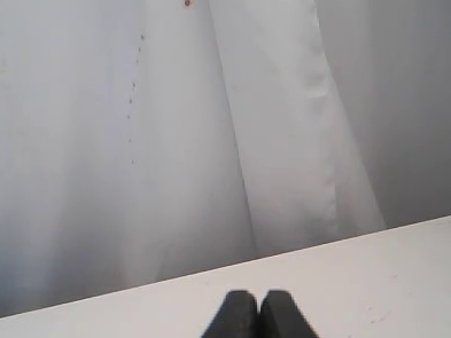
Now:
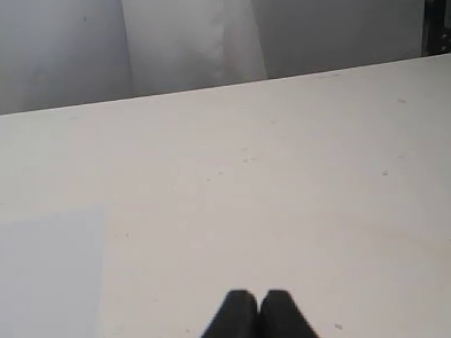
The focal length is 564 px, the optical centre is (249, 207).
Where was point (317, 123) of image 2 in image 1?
[443, 276]
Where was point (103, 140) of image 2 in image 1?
hidden
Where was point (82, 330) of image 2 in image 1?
out of view
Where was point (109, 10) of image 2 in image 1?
[232, 185]
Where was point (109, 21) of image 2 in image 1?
[232, 194]
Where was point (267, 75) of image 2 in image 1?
[386, 226]
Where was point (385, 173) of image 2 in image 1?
out of view
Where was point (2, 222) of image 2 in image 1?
out of view
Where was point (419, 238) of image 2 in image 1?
out of view
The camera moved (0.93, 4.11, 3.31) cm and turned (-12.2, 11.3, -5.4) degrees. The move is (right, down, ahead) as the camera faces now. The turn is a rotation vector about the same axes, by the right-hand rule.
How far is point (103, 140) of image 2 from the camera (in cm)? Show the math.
Match in image 1: hidden, so can't triangulate
Depth ≈ 58.5 cm
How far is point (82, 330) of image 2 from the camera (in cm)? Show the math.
Match in image 1: out of view, so can't triangulate
Depth ≈ 36.5 cm
